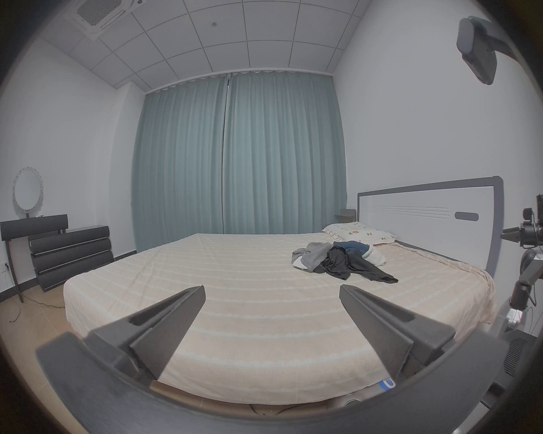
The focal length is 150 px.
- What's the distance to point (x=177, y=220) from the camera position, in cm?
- 187.6 centimetres or so.
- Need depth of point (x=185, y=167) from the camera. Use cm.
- Estimated at 181.4 centimetres.
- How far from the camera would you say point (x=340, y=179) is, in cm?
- About 189.8 centimetres.
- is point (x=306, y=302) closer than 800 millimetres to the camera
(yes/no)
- Yes
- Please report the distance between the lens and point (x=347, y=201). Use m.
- About 1.904 metres from the camera.
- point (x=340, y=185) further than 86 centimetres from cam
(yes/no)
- Yes
